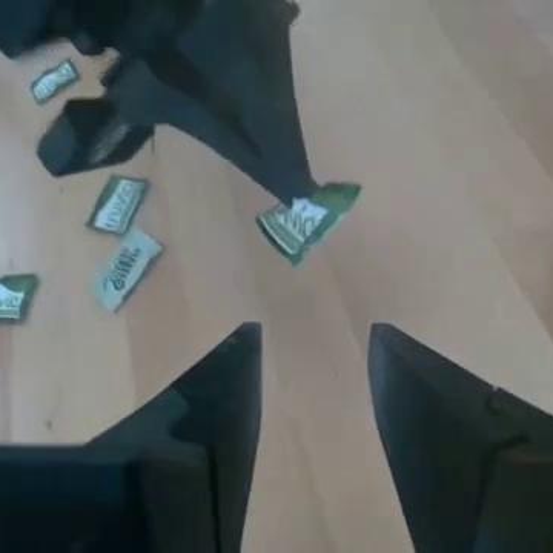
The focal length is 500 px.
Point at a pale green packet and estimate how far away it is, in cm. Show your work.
Position in the image: (122, 197)
Edge pixels: (104, 231), (130, 179)
Apparent span = √((130 - 104)² + (231 - 179)²) = 58 px
Physical span ≈ 4.7 cm
Distance from the camera = focal length · physical span / apparent span = 500 · 4.7 / 58 = 40.5 cm
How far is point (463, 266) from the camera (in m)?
0.284
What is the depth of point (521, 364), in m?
0.252
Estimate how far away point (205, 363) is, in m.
0.085
